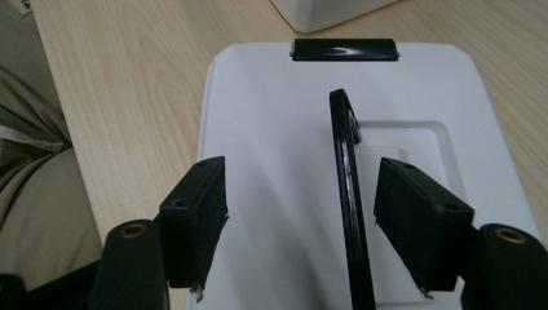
the black latch span across ... 14 millimetres.
the white lid @ (x=259, y=116) to the black latch @ (x=344, y=51) dist ... 73 millimetres.
true length of the black latch ... 69 millimetres.
